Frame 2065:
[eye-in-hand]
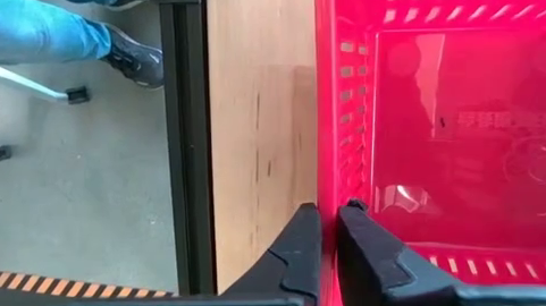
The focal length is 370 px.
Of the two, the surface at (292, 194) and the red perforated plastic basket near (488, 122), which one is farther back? The surface at (292, 194)
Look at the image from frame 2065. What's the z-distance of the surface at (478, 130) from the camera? 14.6 centimeters
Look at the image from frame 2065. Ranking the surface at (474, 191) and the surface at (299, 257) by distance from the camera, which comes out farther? The surface at (474, 191)
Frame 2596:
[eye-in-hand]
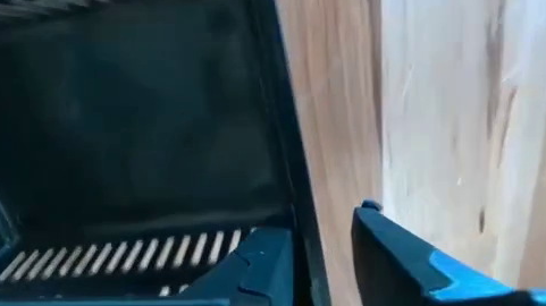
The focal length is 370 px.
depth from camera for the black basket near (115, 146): 14.2 centimeters
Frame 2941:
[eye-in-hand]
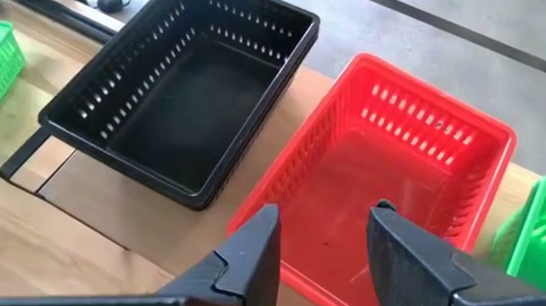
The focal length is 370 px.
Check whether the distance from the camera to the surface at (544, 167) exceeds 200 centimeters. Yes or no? No
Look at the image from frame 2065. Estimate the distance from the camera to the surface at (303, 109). 15.9 centimeters
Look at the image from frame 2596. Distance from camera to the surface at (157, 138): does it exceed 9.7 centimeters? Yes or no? Yes
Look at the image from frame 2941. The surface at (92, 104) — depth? 24.5 centimeters
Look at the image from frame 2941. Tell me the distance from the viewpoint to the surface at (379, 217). 9.3 centimeters
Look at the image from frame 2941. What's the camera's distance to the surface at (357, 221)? 27.4 centimeters
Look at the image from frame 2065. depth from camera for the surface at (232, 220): 18.0 centimeters
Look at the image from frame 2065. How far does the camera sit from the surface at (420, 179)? 15.5 centimeters
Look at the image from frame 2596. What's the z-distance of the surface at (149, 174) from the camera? 14.5 centimeters
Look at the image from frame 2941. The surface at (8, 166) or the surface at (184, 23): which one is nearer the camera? The surface at (8, 166)
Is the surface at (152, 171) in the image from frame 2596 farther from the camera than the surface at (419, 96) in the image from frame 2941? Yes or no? No
